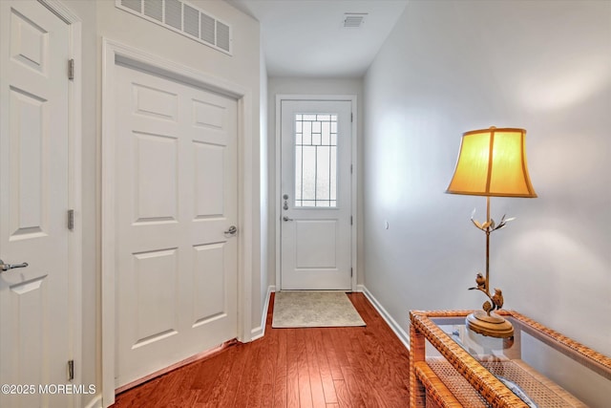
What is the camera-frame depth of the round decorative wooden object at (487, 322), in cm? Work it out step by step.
Edges: (466, 320), (513, 328)
Physical size across the line of sight ≈ 16.9 cm
Size in the image = √((513 - 466)² + (328 - 320)²) = 48 px
Focal length ≈ 290 px
Depth = focal length × physical size / size in the image = 290 × 16.9 / 48 = 102.1 cm
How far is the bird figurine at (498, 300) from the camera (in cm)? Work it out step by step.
Edges: (497, 288), (497, 310)
Physical size across the line of sight ≈ 7.7 cm
Size in the image = 310 - 288 = 22 px
Depth = focal length × physical size / size in the image = 290 × 7.7 / 22 = 101.5 cm
